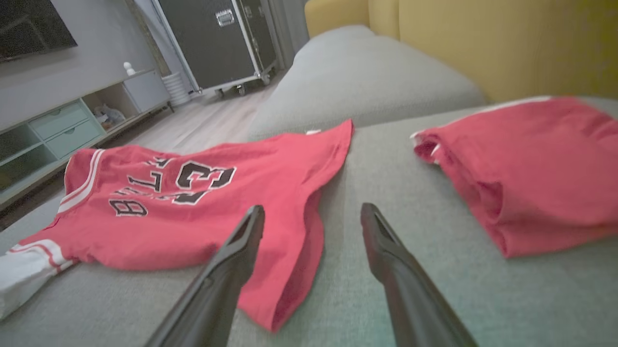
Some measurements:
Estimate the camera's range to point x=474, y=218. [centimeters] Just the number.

17.1

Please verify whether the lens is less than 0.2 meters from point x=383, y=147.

no

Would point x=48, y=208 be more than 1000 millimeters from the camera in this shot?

no

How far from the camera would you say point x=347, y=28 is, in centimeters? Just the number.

197.0

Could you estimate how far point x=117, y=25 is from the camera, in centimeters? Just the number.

246.1

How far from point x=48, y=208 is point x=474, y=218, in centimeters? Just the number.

67.4

